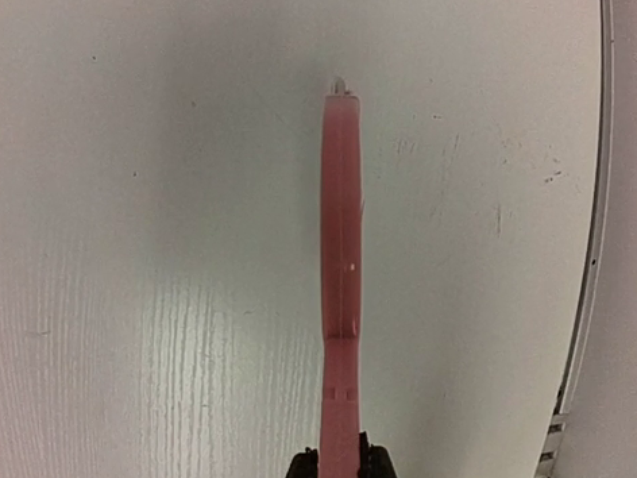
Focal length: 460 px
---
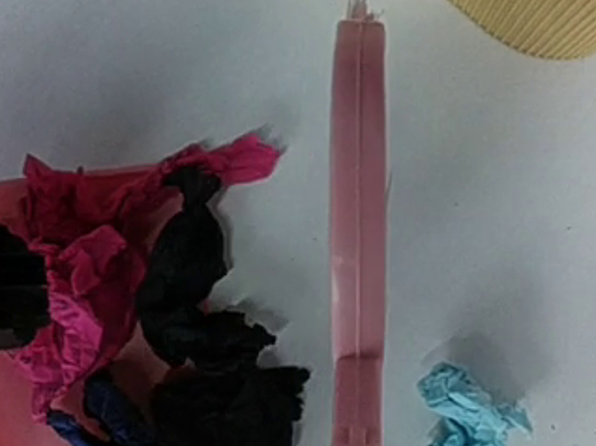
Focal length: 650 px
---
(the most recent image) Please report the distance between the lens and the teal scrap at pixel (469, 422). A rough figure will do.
approx. 25 centimetres
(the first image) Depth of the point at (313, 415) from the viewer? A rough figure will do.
approx. 28 centimetres
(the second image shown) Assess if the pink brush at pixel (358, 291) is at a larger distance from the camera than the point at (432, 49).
no
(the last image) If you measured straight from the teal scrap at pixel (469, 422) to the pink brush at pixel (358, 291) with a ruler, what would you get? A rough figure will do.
approx. 17 centimetres
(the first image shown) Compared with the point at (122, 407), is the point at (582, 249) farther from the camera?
yes
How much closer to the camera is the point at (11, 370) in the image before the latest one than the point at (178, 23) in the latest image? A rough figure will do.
6 centimetres
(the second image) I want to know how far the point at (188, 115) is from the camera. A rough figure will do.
approx. 29 centimetres
